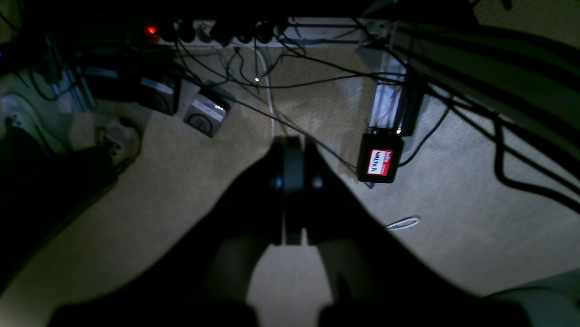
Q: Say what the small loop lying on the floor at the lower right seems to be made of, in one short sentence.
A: It seems to be made of thin pale cord or plastic.
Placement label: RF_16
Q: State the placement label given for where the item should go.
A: RF_16
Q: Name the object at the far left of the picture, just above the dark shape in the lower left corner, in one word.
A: Shoe
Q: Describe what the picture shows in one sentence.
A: A dim view past a dark gripper shows a greyish floor with tangled black cables, small dark boxes and a shoe at the left.
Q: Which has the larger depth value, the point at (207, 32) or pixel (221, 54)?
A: pixel (221, 54)
